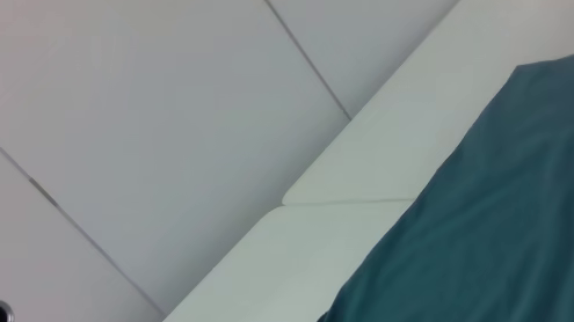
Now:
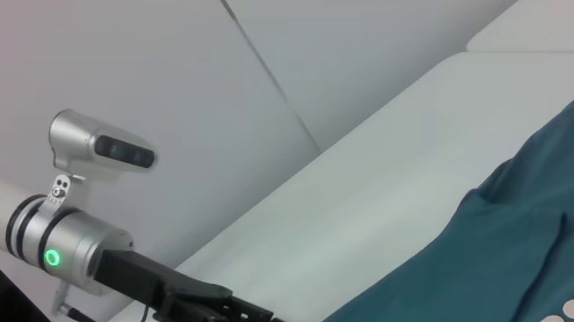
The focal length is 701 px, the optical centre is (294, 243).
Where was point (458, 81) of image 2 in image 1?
[278, 236]
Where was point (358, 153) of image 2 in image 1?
[197, 316]
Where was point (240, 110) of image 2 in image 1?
[74, 291]
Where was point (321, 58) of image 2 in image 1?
[150, 229]
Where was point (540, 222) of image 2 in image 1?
out of view
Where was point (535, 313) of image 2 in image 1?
out of view
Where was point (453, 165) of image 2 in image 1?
[282, 319]
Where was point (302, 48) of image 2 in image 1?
[128, 223]
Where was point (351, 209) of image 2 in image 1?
out of view
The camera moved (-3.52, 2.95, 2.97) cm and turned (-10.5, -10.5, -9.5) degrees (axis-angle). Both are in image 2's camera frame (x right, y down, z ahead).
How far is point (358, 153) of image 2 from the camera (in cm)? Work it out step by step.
Same point in image 1: (197, 316)
Lens distortion: small
With the camera's turn undone = (197, 316) rotated by (10.5, 10.5, 9.5) degrees = (326, 181)
Parallax in x = 326 - 358 = -32 px
Pixels from centre = 326 - 294 = 32 px
Depth = (focal length · move right - pixels from centre · move ahead) / parallax = (701 · (-3.52) - 32 · 2.97) / (-32) = (-2467.52 - 95.04) / (-32) = -2562.56 / (-32) = 80.1 cm
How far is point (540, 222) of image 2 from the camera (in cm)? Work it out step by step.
Same point in image 1: out of view, so can't triangulate
Estimated depth ≈ 48.2 cm
